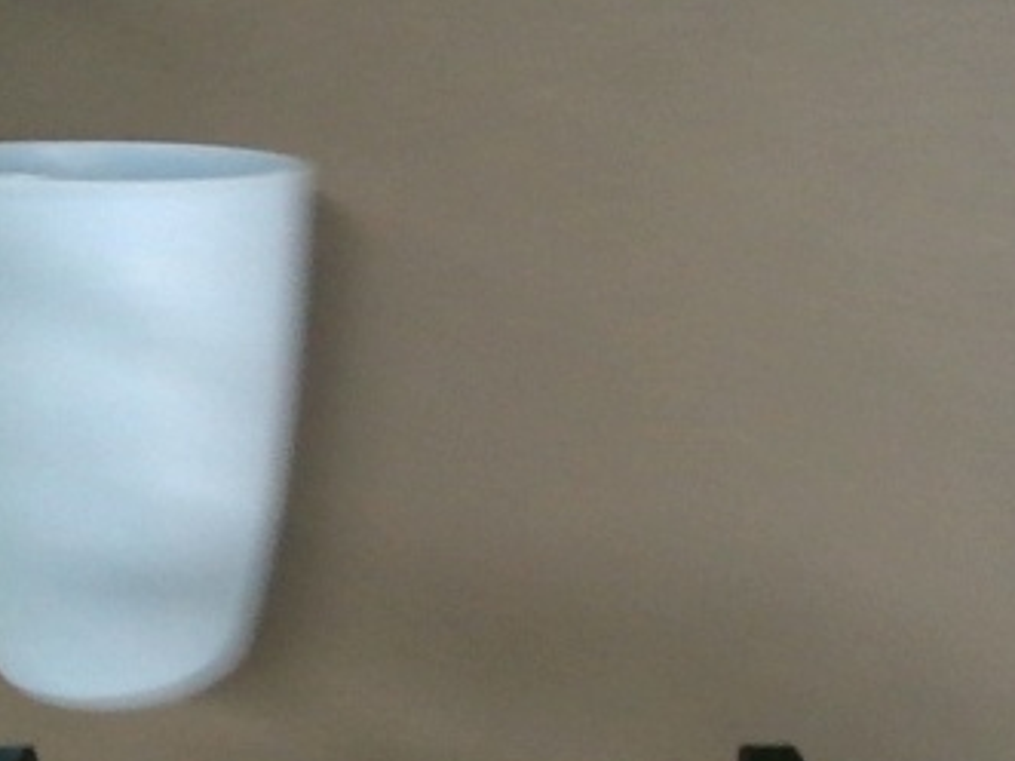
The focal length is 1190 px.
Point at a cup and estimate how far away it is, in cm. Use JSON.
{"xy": [99, 289], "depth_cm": 19.6}
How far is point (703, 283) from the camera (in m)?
0.286
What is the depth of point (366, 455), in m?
0.288
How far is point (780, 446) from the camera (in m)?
0.294
